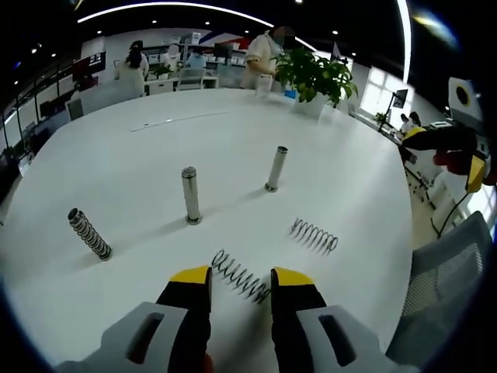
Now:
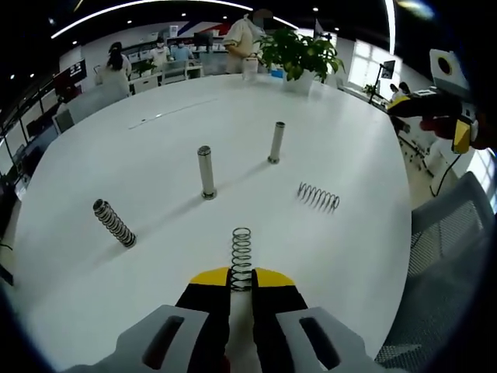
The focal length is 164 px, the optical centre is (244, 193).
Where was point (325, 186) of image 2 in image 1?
[322, 221]
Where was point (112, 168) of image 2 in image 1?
[105, 170]
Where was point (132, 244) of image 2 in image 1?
[107, 257]
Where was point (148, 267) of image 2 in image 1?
[120, 284]
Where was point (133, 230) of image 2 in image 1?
[109, 243]
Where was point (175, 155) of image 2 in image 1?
[168, 168]
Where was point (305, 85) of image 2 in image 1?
[316, 109]
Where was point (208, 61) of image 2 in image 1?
[225, 73]
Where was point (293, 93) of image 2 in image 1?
[304, 115]
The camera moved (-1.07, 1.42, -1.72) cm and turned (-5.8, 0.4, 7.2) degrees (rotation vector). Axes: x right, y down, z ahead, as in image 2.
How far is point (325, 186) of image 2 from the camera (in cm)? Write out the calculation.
Same point in image 1: (322, 221)
Lens distortion: too large to triangulate
Depth: about 20.0 cm
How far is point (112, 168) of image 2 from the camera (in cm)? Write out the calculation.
Same point in image 1: (105, 170)
Lens distortion: too large to triangulate
Depth: about 20.5 cm
